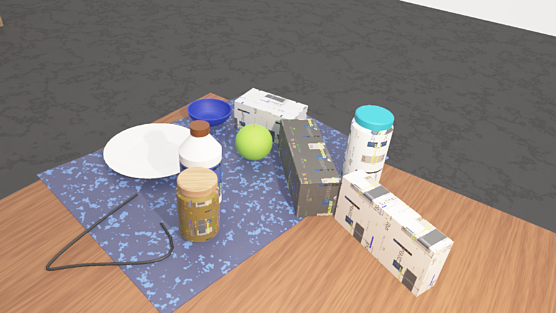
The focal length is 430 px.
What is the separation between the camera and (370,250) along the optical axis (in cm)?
65.8

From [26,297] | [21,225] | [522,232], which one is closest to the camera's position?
[26,297]

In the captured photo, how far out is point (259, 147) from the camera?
0.795m

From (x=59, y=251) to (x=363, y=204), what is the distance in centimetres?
45.1

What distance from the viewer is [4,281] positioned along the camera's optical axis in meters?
0.570

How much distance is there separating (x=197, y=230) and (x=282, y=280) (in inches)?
5.65

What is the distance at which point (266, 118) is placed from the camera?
87.1 cm

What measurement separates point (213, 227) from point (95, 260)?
0.567ft

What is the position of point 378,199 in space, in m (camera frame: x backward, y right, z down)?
(-0.626, 0.148, 0.062)

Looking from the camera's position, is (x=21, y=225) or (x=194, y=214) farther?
(x=21, y=225)

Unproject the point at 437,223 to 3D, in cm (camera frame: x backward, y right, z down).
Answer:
(-72.8, 27.2, 11.5)

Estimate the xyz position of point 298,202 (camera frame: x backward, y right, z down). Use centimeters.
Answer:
(-69.2, 3.3, 7.4)

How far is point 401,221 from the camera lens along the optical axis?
59.0 centimetres

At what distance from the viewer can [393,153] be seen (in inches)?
89.68

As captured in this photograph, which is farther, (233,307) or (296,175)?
(296,175)

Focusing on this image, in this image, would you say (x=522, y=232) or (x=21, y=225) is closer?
(x=21, y=225)

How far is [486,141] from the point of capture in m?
2.453

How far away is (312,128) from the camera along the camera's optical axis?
2.651 ft

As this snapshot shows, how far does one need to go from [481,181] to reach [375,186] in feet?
5.623

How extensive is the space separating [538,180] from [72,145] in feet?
7.731

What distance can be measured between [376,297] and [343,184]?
0.572ft

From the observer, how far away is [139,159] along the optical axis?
801 mm

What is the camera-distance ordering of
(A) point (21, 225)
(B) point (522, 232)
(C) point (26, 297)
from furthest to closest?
(B) point (522, 232) → (A) point (21, 225) → (C) point (26, 297)
